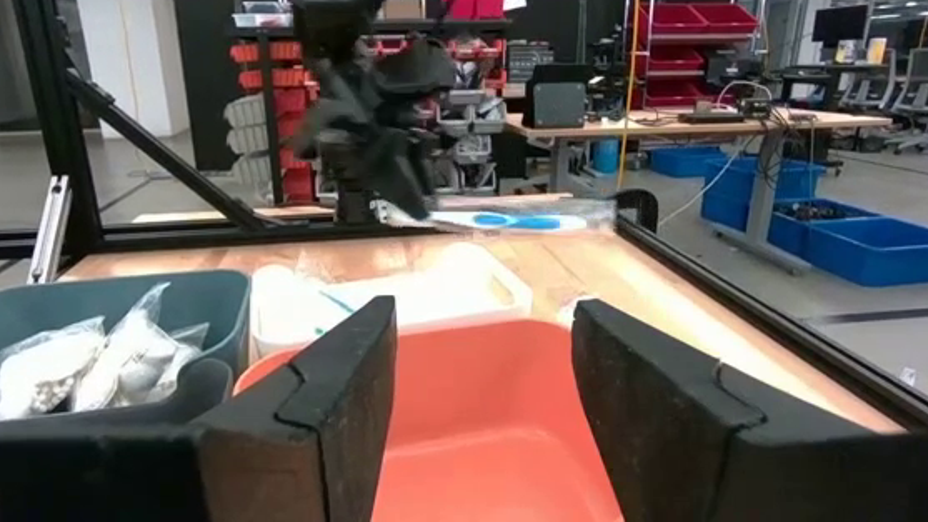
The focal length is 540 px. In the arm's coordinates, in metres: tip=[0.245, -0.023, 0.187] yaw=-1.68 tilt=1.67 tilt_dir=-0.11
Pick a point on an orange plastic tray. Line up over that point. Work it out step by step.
Orange plastic tray: at (490, 461)
Going straight down, the gripper lands: below the picture
Error right in the picture: about 0.027 m
Error up in the picture: about 0.207 m
Picture right, in the arm's axes = (cos(yaw), sin(yaw)) = (cos(-1.68), sin(-1.68)) = (-0.109, -0.994)
Picture up, in the arm's axes = (-sin(yaw), cos(yaw)) = (0.994, -0.109)
Move = error right * picture right + error up * picture up = 0.027 * (-0.109, -0.994) + 0.207 * (0.994, -0.109) = (0.203, -0.049) m
Goal = tip + move = (0.245, -0.023) + (0.203, -0.049) = (0.448, -0.072) m
Length of the move = sqrt(0.203^2 + (-0.049)^2) = 0.209 m
Lined up already (within 0.02 m)? 0.209 >= 0.02, so no
